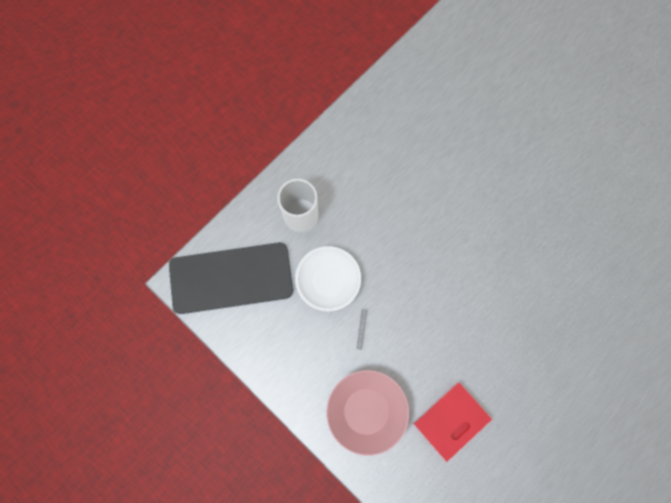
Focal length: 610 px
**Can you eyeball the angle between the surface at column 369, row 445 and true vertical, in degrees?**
37

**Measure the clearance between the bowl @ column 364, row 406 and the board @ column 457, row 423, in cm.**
2.1

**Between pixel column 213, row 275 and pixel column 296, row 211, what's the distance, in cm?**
13.8

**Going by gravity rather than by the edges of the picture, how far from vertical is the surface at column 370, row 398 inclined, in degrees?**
90

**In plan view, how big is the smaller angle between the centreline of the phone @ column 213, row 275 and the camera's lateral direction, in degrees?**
8

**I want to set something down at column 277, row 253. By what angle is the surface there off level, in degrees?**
0

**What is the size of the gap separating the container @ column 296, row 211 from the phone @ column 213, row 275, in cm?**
2.2

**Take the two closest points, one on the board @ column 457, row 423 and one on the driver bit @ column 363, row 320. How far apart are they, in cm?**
10.9

